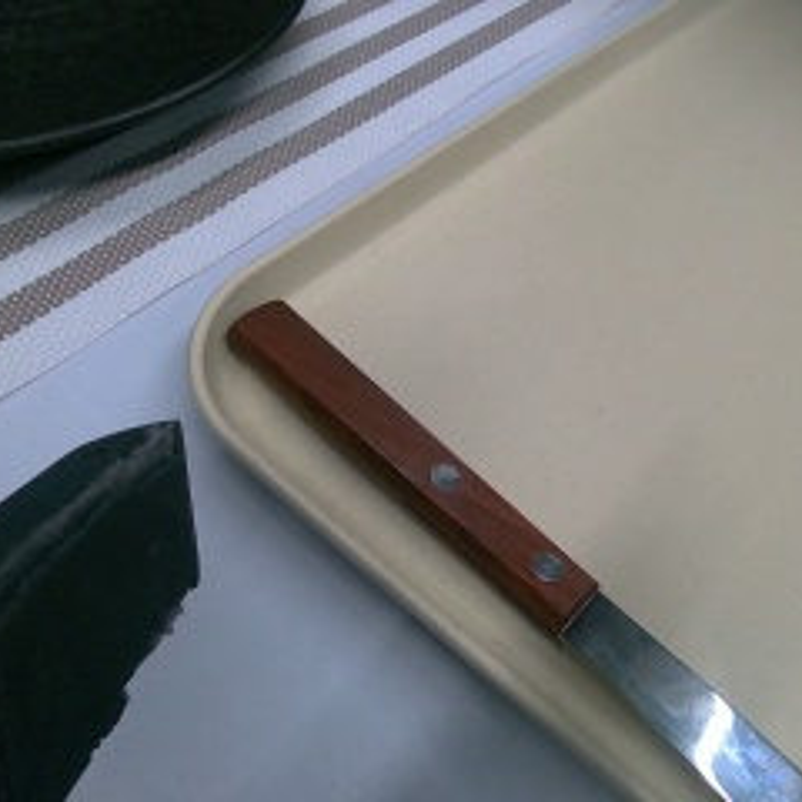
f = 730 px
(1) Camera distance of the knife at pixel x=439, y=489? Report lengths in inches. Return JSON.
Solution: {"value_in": 5.8}
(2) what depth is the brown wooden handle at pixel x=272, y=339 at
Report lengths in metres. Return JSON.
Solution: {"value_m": 0.164}
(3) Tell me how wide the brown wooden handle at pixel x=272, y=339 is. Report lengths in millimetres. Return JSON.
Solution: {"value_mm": 13}
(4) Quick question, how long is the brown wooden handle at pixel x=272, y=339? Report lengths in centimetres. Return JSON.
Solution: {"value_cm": 9.8}
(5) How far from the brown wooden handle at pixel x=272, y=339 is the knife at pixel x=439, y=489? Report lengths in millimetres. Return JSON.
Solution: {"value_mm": 53}
